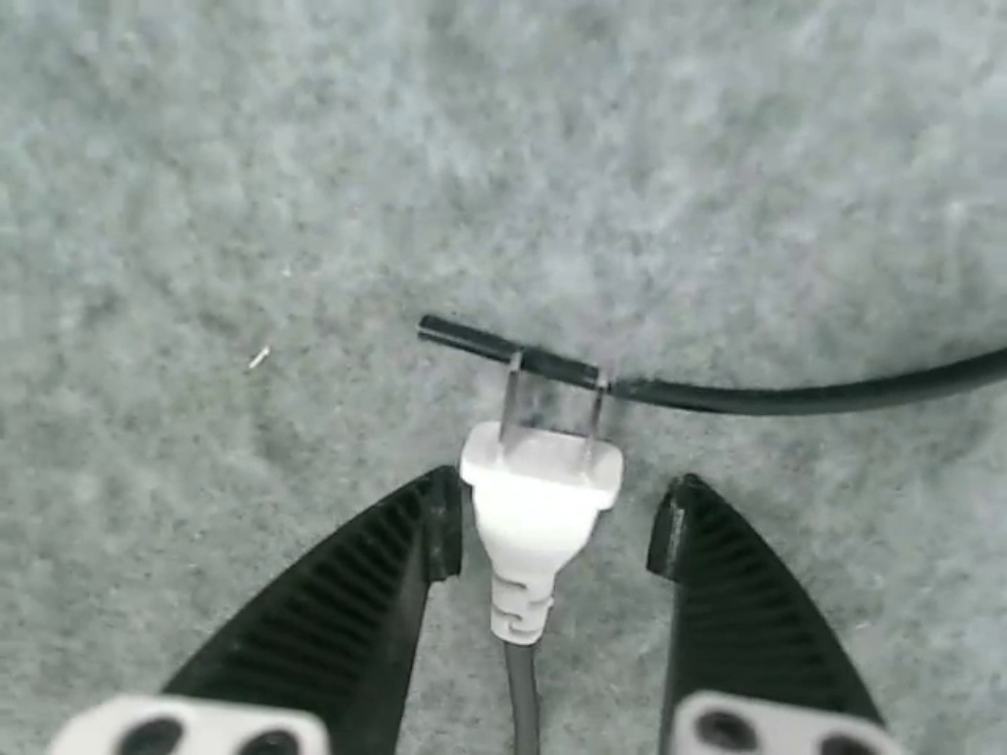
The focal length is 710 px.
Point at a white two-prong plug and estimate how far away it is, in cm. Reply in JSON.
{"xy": [543, 483], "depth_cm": 10.7}
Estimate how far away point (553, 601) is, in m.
0.135
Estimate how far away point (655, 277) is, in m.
0.106
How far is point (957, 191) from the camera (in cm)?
9.8
